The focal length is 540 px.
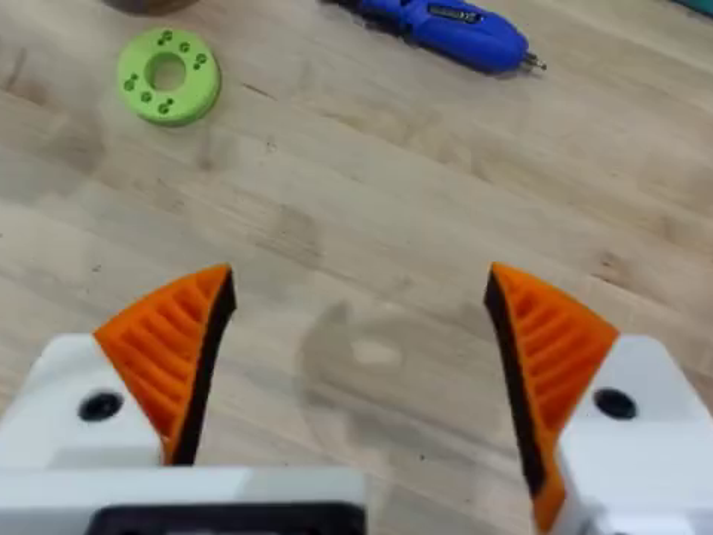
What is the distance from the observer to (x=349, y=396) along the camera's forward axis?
0.498m

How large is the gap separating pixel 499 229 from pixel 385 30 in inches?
8.81

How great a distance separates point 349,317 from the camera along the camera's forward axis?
503 mm

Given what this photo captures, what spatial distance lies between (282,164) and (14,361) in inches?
11.99

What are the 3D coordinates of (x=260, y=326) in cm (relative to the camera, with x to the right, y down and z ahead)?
(-8.8, 5.4, 50.0)

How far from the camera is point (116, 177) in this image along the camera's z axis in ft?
1.661

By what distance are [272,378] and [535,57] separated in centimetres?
39.2

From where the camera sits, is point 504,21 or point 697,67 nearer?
point 504,21

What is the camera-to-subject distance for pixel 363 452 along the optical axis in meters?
0.494

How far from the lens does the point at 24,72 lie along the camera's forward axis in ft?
1.679

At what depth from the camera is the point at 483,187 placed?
20.44 inches

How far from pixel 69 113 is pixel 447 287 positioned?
0.395 metres

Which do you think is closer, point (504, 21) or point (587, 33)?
point (504, 21)

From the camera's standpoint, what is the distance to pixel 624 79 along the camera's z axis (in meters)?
0.535

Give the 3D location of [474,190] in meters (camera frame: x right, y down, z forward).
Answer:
(0.112, -0.073, 0.519)

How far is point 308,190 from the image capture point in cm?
51.2

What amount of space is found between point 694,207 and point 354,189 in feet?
1.070

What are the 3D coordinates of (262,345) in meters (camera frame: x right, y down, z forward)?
(-0.087, 0.072, 0.498)

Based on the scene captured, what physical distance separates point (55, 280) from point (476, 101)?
16.95 inches

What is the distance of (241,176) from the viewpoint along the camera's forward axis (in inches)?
20.11
